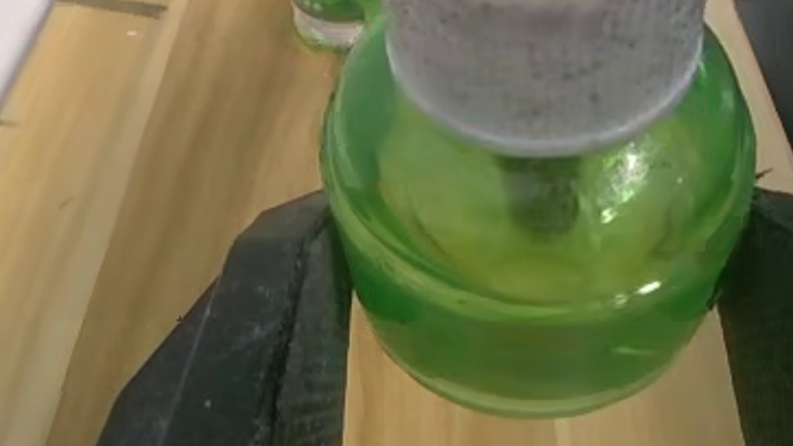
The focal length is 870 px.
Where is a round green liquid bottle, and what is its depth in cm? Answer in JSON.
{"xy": [540, 287], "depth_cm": 7.4}
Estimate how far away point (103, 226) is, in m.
0.271
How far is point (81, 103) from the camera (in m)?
0.308
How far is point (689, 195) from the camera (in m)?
0.075
